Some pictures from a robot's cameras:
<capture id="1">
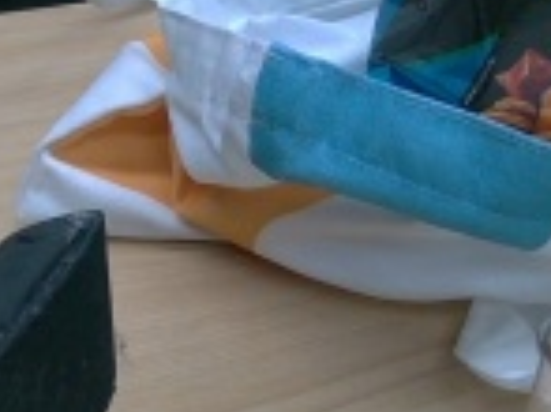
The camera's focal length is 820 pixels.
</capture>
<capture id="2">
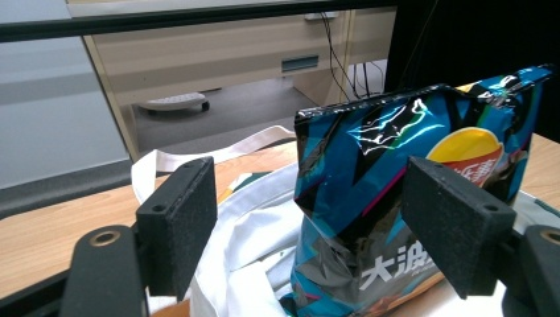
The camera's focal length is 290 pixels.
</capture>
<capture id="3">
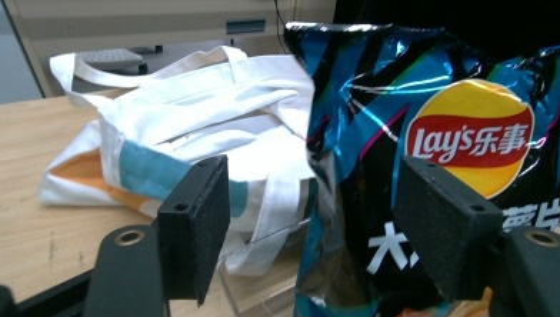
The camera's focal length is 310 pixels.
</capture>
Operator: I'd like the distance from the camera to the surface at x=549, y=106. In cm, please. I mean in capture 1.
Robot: 29.1 cm
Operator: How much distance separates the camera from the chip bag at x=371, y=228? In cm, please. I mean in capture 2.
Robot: 14.0 cm
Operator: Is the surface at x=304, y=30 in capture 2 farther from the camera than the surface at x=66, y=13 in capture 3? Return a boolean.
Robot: true
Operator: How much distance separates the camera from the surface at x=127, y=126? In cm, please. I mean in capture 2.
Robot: 135.2 cm
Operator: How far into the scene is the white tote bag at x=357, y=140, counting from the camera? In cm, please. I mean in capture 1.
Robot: 22.4 cm
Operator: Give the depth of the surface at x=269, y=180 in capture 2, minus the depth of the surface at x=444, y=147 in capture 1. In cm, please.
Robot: 7.7 cm
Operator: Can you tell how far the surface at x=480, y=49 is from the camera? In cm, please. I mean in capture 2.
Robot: 127.7 cm
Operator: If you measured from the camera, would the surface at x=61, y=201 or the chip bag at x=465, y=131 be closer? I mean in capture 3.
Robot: the chip bag at x=465, y=131
